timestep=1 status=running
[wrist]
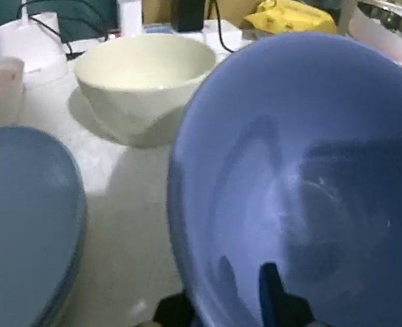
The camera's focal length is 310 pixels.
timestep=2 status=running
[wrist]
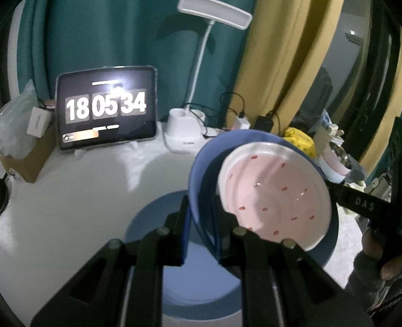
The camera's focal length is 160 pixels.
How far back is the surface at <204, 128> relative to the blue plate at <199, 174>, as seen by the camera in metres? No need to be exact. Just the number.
0.32
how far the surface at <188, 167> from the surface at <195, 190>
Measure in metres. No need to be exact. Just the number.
0.22
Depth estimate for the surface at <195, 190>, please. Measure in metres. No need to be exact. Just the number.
0.12
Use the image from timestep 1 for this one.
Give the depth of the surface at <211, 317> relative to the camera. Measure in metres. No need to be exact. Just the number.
0.08
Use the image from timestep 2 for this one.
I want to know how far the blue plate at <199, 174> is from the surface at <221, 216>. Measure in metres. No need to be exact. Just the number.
0.05
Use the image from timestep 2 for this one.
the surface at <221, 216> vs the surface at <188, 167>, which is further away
surface at <188, 167>
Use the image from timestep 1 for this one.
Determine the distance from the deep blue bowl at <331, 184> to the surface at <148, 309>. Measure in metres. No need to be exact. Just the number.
0.13
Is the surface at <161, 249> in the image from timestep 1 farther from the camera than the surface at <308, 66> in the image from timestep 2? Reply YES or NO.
NO
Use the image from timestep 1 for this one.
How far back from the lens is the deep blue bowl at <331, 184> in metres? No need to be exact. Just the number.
0.18
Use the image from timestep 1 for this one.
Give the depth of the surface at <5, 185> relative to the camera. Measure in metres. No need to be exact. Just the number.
0.19
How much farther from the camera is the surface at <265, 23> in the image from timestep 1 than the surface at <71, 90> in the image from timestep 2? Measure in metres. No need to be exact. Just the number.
0.17
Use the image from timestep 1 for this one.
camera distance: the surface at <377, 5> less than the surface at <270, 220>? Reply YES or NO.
NO
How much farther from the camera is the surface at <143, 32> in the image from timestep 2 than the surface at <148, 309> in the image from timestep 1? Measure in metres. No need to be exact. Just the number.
0.12
